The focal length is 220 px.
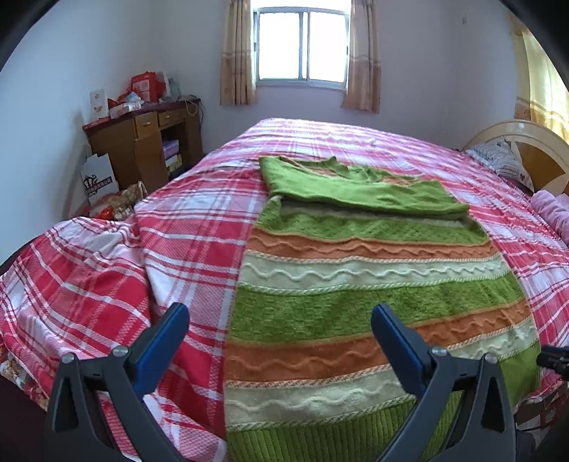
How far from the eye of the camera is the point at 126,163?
120.7 cm

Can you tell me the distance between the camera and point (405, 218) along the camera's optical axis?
29.9 cm

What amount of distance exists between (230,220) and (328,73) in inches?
89.56

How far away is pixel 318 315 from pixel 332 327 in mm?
16

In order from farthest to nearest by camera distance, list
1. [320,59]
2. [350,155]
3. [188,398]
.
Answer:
[320,59] > [350,155] > [188,398]

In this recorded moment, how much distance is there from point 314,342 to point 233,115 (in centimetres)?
234.2

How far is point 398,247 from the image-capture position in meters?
0.243

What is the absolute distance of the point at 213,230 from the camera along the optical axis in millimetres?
257

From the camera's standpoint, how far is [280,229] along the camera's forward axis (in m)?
0.256

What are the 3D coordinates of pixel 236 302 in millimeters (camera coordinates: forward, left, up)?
(179, 41, -61)

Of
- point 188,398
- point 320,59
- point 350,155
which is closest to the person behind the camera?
point 188,398

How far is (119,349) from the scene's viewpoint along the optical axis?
0.187 ft

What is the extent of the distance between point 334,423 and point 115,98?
2300 millimetres

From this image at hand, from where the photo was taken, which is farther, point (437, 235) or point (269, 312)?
point (437, 235)

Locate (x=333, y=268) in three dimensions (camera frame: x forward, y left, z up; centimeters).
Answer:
(21.4, -5.0, -3.7)

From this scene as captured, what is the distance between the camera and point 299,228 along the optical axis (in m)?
0.253

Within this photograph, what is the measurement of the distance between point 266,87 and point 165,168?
1.269 meters

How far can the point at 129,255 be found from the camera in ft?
0.688

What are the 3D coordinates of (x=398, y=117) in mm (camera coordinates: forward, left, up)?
(1843, -1190, 1202)

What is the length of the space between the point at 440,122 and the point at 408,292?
2570 millimetres

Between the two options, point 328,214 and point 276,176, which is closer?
point 328,214

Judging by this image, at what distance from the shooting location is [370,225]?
0.275 m

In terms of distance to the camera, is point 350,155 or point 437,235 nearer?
point 437,235
